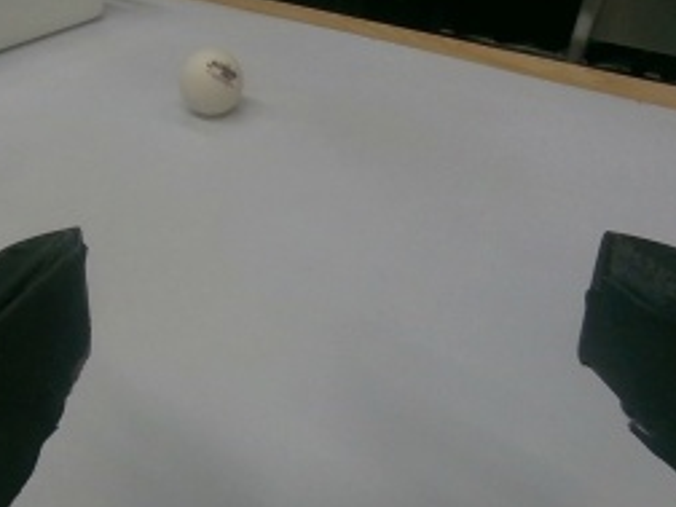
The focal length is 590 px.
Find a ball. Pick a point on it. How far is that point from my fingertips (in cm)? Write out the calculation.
Where the fingertips would meet: at (321, 261), depth ~ 11.2 cm
Ball: at (210, 81), depth ~ 34.5 cm
Ahead = object depth - fingertip depth = 34.5 - 11.2 = 23.3 cm
Right of the fingertips ~ -4.7 cm
Down from the fingertips ~ -9.3 cm
Distance = sqrt(ahead**2 + right**2 + down**2) = sqrt(23.3**2 + (-4.7)**2 + (-9.3)**2) = 25.5 cm
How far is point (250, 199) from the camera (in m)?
0.29
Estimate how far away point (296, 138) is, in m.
0.34
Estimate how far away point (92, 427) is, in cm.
19.1
